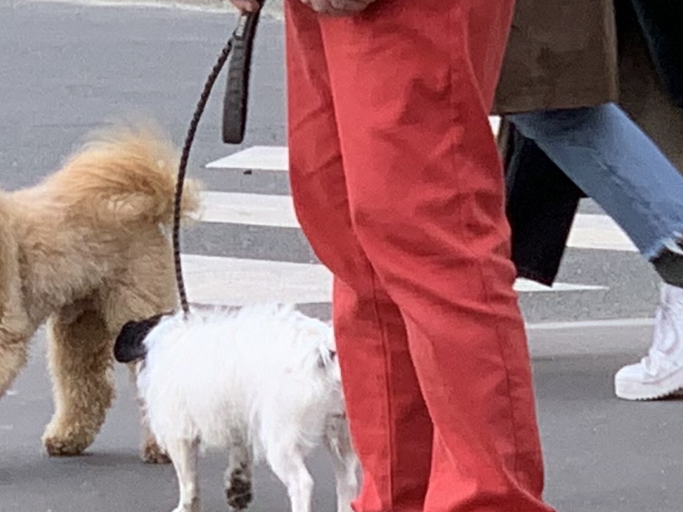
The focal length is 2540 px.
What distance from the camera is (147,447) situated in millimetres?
5087

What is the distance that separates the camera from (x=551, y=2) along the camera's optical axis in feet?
16.6

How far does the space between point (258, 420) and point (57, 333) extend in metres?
1.16

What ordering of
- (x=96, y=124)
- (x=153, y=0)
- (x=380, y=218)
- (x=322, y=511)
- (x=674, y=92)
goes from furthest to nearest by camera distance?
1. (x=153, y=0)
2. (x=96, y=124)
3. (x=674, y=92)
4. (x=322, y=511)
5. (x=380, y=218)

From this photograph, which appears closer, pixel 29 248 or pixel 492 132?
pixel 492 132

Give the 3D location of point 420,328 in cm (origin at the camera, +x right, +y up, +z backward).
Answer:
(11, -10, -351)

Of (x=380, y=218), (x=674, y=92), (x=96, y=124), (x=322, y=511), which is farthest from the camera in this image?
(x=96, y=124)

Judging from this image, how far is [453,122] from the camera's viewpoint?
11.3 feet

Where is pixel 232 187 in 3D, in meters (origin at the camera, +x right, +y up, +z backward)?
(-0.37, 0.23, -8.50)

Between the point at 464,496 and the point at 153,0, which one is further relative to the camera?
the point at 153,0

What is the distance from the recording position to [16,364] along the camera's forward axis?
503cm

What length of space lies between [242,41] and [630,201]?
1525 mm

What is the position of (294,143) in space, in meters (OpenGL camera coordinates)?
(-0.07, 0.16, -3.70)

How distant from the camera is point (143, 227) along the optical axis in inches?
205

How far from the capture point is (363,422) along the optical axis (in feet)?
12.4

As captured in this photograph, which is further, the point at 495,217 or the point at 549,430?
the point at 549,430

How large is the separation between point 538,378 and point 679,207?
0.60 metres

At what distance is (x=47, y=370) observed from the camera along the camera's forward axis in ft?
19.7

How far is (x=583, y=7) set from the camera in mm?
5063

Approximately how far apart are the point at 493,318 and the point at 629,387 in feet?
6.47

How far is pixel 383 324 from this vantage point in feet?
12.2

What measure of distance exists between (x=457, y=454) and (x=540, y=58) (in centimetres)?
168

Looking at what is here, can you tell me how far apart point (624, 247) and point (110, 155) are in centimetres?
279
